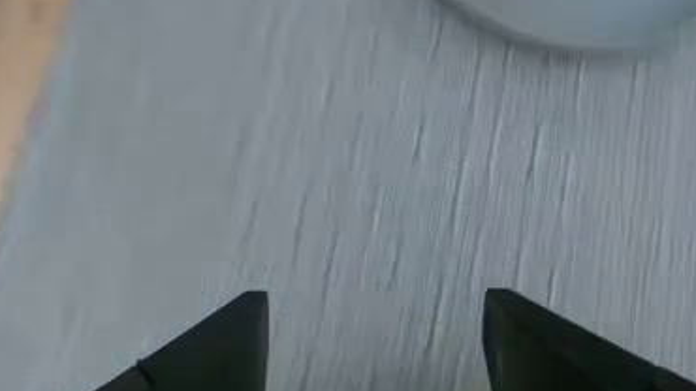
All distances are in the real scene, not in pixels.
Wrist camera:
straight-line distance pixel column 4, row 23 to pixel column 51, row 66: 0.03 metres
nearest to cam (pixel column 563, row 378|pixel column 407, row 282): pixel column 563, row 378
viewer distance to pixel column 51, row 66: 0.26 metres
